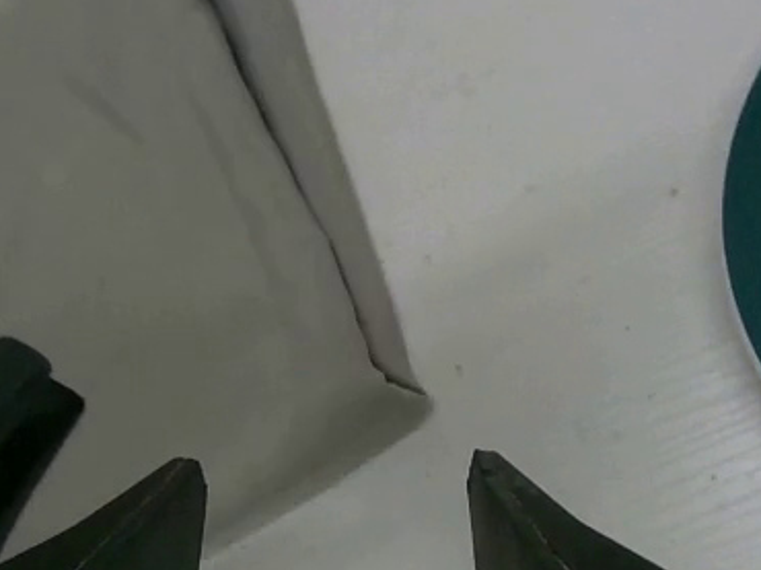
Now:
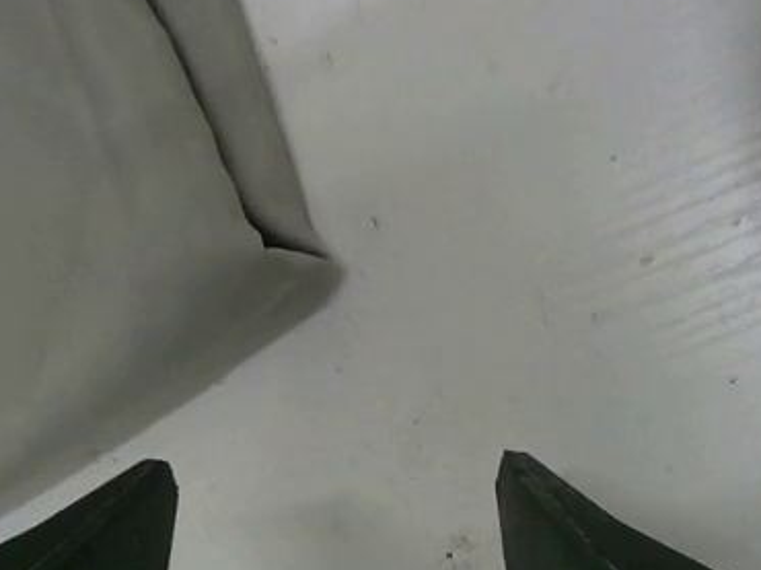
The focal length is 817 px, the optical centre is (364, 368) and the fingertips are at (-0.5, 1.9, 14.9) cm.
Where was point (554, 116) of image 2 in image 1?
[585, 302]
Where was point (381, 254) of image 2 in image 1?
[462, 392]
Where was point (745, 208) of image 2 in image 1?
[715, 362]
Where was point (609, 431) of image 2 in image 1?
[628, 514]
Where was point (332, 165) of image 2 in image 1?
[431, 330]
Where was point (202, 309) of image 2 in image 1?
[333, 428]
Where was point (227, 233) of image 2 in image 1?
[359, 373]
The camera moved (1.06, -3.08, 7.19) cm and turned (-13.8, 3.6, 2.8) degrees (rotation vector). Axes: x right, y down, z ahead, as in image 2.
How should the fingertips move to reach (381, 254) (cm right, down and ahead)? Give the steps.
In image 1: (462, 392)
Lens distortion: small
With the camera's turn undone = (462, 392) rotated by (13.8, -3.6, -2.8) degrees = (408, 189)
Parallax in y = 189 - 254 = -65 px
Pixels from centre = 189 - 368 = -179 px
Depth = (focal length * move down - pixels from centre * move ahead) / parallax = (817 * (-3.08) - (-179) * 7.19) / (-65) = (-2516.36 - (-1287.01)) / (-65) = -1229.35 / (-65) = 18.9 cm
Right of the camera = (x - centre x) * depth / focal length = (381 - 364) * 18.9 / 817 = 0.4 cm
Down from the camera = (y - centre y) * depth / focal length = (254 - 368) * 18.9 / 817 = -2.6 cm
Offset = (right, down, depth) - fingertips = (0.4, -2.6, 18.9) - (-0.5, 1.9, 14.9) = (0.9, -4.5, 4.0) cm
Between the fingers? no
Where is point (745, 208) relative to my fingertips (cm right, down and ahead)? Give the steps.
In image 1: (715, 362)
Lens distortion: small
With the camera's turn undone = (715, 362) rotated by (13.8, -3.6, -2.8) degrees = (661, 147)
Parallax in x = 661 - 745 = -84 px
Pixels from centre = 661 - 364 = 297 px
Depth = (focal length * move right - pixels from centre * move ahead) / parallax = (817 * 1.06 - 297 * 7.19) / (-84) = (866.02 - 2135.43) / (-84) = -1269.41 / (-84) = 15.1 cm
Right of the camera = (x - centre x) * depth / focal length = (745 - 364) * 15.1 / 817 = 7.0 cm
Down from the camera = (y - centre y) * depth / focal length = (208 - 368) * 15.1 / 817 = -3.0 cm
Offset = (right, down, depth) - fingertips = (7.0, -3.0, 15.1) - (-0.5, 1.9, 14.9) = (7.5, -4.9, 0.2) cm
Between the fingers? no
